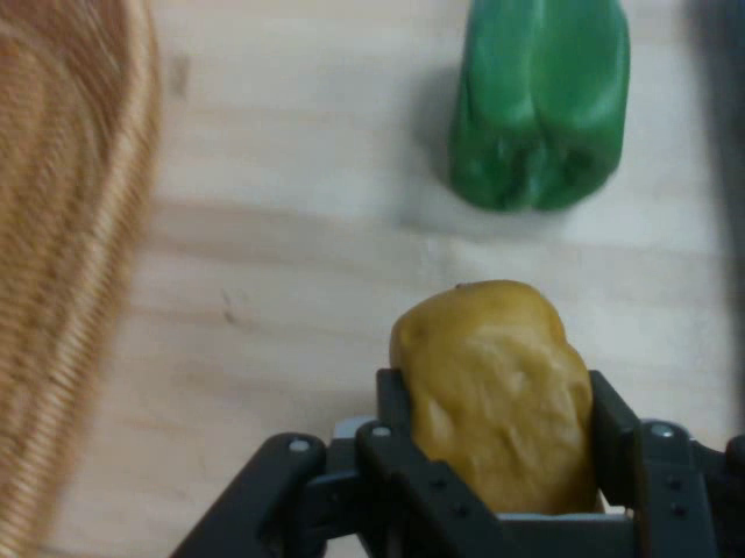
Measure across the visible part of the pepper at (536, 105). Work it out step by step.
Actual size ≈ 5.7 cm
Opposite edges: (456, 105), (625, 105)
Size in pixels = 625 - 456 = 169 px
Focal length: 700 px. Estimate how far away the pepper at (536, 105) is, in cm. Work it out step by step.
Depth = focal length · actual size / size in pixels = 700 · 5.7 / 169 = 23.6 cm
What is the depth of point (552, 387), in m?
0.159
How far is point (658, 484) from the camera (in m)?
0.111
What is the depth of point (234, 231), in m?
0.295
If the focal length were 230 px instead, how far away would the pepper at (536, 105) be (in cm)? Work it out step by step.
Depth = focal length · actual size / size in pixels = 230 · 5.7 / 169 = 7.8 cm
